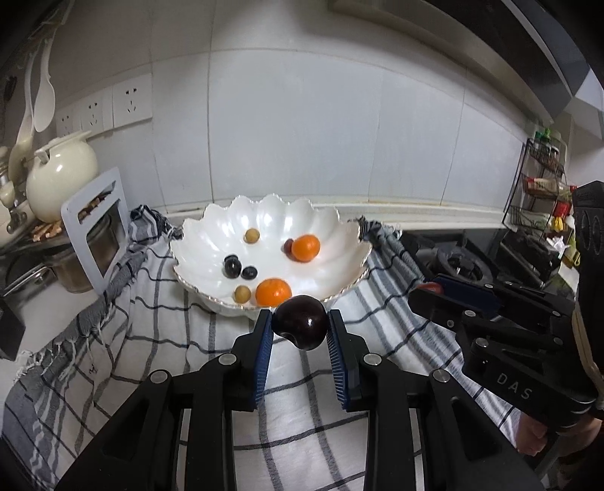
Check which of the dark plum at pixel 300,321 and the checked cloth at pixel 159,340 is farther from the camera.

the checked cloth

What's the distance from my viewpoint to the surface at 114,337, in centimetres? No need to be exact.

22cm

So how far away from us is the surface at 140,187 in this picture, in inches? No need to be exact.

15in

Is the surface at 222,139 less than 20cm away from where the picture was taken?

no

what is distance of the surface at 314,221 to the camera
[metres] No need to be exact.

0.43m

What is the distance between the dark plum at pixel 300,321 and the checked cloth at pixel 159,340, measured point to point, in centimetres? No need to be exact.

23cm

